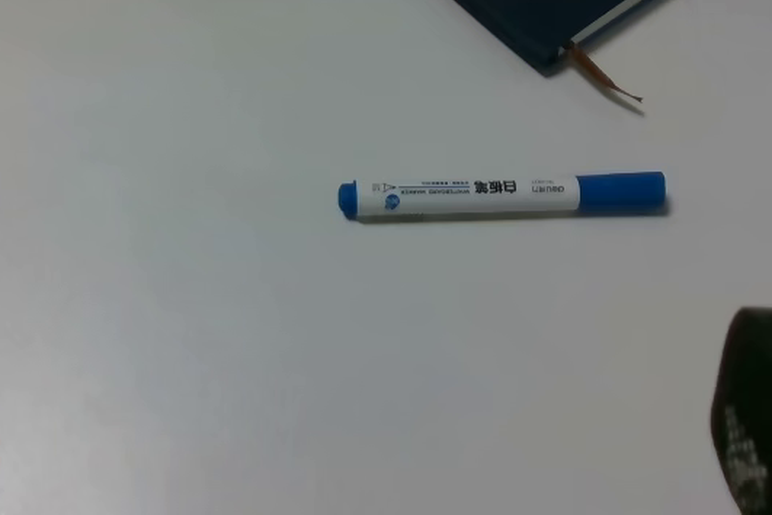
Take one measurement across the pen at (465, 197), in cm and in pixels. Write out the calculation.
True size ≈ 14.2 cm
Edge pixels: (339, 201), (664, 192)
Size in pixels = √((664 − 339)² + (201 − 192)²) = 325 px
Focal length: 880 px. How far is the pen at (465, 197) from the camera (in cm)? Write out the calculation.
Depth = focal length × true size ÷ size in pixels = 880 × 14.2 ÷ 325 = 38.4 cm
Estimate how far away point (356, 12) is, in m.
0.459
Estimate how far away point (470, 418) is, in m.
0.342
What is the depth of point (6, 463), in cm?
10.0
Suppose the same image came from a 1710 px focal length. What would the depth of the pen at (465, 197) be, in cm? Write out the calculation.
Depth = focal length × true size ÷ size in pixels = 1710 × 14.2 ÷ 325 = 74.7 cm
